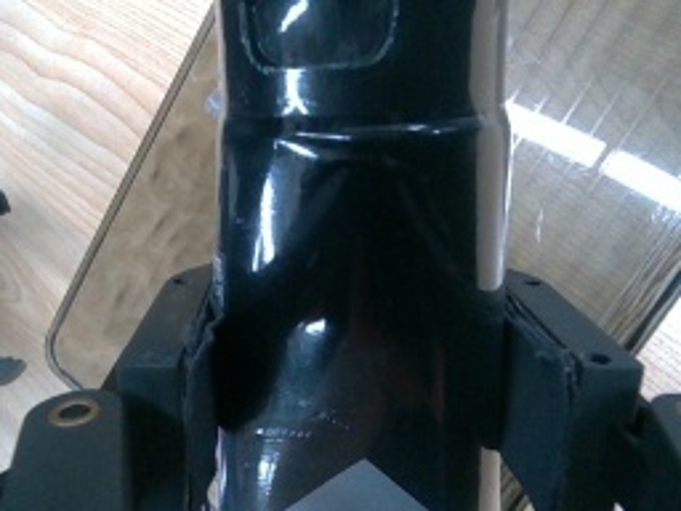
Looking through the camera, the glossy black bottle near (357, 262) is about 8 cm away.
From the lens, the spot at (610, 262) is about 21 cm away.
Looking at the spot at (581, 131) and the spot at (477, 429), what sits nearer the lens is the spot at (477, 429).
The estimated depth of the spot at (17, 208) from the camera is 31 cm.
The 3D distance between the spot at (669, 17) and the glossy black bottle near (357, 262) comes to 19 cm.
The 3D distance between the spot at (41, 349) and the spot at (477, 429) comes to 29 cm.
